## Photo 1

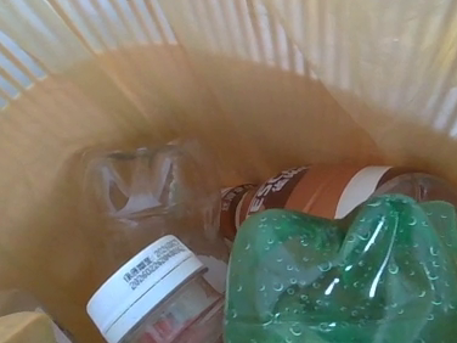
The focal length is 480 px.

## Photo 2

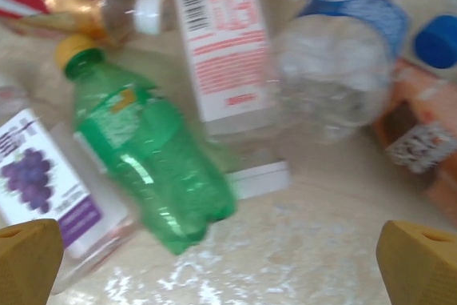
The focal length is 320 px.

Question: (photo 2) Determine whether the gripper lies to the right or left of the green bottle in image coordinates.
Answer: right

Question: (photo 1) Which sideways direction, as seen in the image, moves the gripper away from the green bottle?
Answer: left

